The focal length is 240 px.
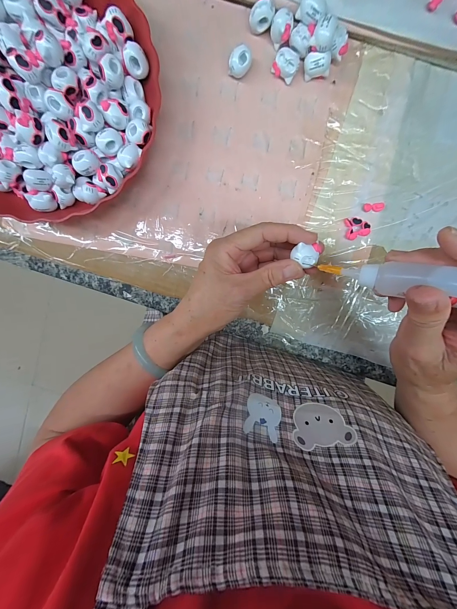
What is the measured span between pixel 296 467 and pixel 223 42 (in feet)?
1.35

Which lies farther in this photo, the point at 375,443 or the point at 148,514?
the point at 375,443

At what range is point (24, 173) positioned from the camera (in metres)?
0.25

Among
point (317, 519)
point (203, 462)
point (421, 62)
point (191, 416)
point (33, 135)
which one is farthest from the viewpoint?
point (421, 62)

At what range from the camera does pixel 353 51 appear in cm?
25.4

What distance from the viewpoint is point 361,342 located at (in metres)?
0.30

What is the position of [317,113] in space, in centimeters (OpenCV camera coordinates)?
(9.9, -21.4, 26.6)

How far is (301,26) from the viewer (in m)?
0.24

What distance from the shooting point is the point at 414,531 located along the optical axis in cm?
14.9

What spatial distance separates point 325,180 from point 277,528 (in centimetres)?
31.7

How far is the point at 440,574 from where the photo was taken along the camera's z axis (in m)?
0.14

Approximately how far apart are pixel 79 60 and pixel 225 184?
18.0 centimetres

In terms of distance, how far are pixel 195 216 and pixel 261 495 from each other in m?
0.27

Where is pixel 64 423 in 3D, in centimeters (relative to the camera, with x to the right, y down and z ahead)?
(-18.0, 13.0, 26.0)

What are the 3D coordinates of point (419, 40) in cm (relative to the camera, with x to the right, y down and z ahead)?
(19.3, -26.7, 24.0)

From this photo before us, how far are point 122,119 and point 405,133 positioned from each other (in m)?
0.31

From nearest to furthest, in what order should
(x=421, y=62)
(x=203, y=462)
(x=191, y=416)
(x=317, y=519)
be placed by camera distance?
(x=317, y=519)
(x=203, y=462)
(x=191, y=416)
(x=421, y=62)

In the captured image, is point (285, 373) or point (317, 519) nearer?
point (317, 519)

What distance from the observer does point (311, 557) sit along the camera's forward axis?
12.5cm

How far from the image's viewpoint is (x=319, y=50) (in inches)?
9.19

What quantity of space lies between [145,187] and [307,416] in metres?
0.30

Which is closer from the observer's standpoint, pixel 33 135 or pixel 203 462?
pixel 203 462

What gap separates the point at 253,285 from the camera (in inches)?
7.79
